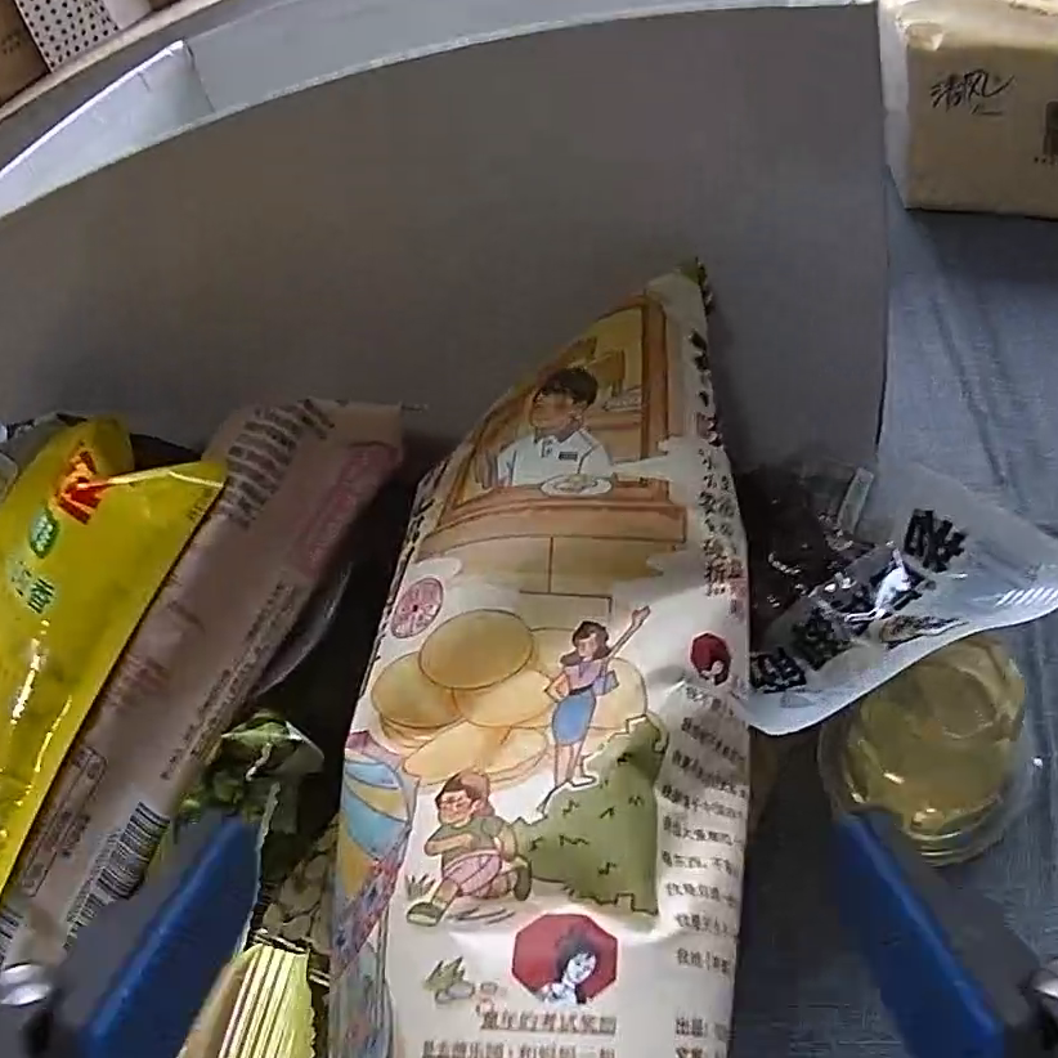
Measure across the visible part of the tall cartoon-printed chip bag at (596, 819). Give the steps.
True span ≈ 5.5 cm
Endpoints: (342, 823), (745, 817)
Span in the image = √((745 − 342)² + (823 − 817)²) = 403 px
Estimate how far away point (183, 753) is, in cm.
14.9
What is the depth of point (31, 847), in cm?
13.6
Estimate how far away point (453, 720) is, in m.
0.105
